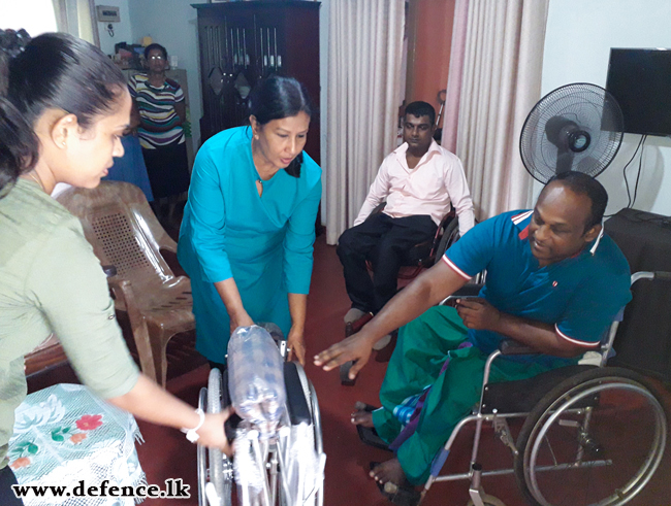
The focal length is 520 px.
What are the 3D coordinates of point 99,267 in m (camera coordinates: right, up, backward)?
(-0.33, -0.02, -0.73)

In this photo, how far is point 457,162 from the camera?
2943 millimetres

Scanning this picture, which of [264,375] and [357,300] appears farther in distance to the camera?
[357,300]

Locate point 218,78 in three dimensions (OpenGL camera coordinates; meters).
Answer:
(-1.01, 1.50, -4.46)

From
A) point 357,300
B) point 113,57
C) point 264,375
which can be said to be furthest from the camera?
point 113,57

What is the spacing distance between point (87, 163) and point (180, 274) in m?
2.89

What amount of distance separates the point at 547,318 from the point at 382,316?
0.53 metres

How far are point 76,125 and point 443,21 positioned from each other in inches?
137

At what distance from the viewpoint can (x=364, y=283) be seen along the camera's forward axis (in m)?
2.88

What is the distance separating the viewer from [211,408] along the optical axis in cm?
107

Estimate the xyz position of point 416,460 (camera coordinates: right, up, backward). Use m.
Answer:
(0.25, -0.64, -1.61)

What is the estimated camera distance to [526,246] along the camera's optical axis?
1.61 m

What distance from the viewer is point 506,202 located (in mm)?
3119

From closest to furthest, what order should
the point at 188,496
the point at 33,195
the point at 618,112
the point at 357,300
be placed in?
the point at 33,195, the point at 188,496, the point at 618,112, the point at 357,300

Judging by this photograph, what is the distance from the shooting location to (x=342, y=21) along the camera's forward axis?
3.74 m

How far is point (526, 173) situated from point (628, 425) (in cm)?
146

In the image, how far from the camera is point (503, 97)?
2.95 meters

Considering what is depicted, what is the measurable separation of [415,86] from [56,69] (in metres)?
3.50

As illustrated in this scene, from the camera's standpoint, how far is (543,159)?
230cm

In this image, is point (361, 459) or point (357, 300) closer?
point (361, 459)

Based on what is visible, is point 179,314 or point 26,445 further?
point 179,314

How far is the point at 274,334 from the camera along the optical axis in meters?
1.36

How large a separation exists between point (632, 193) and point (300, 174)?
2.03 metres
